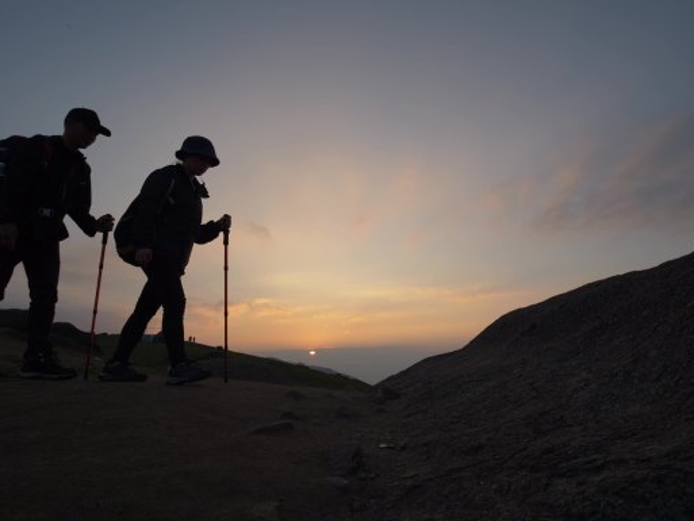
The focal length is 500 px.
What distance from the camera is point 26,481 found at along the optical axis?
8.30ft

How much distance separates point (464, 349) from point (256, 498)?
6.75m

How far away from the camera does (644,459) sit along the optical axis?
7.30 ft

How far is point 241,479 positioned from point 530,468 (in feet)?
5.13

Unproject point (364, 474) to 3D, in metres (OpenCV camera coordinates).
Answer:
(0.11, 1.34, 3.14)

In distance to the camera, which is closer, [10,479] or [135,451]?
[10,479]

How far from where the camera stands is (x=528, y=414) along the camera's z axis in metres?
3.56

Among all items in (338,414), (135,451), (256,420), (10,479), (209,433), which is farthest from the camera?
(338,414)

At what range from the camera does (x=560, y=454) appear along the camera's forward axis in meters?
2.62

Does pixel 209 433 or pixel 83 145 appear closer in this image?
pixel 209 433

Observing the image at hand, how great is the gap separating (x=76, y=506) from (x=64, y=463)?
1.91 feet

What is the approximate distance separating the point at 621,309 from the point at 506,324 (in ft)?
11.5

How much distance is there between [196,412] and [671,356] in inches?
143

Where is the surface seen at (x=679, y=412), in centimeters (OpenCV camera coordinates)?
(176, 80, 270)

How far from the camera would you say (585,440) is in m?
2.70

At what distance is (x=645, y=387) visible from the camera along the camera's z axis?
3.19 m

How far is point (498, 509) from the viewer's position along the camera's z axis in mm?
2264

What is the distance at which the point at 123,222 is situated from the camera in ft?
19.2

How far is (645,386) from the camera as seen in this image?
3.21 metres

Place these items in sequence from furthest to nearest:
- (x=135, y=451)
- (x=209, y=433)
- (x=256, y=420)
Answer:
(x=256, y=420)
(x=209, y=433)
(x=135, y=451)

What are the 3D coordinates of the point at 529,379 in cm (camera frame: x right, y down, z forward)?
(161, 106, 449)

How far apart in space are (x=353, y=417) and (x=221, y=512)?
2961 mm

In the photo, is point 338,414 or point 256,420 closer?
point 256,420
